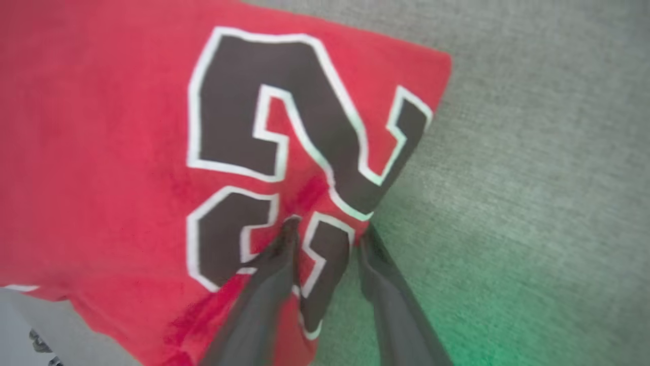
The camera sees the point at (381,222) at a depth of 9 cm.
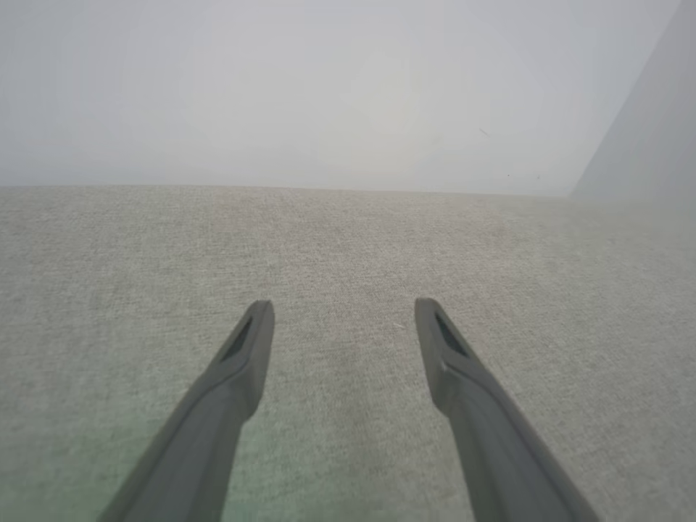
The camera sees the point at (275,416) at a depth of 14 cm.
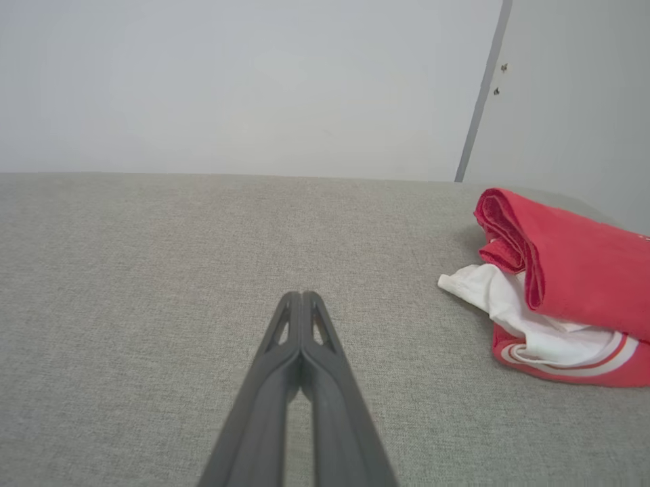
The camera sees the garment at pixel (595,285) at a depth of 22 cm.
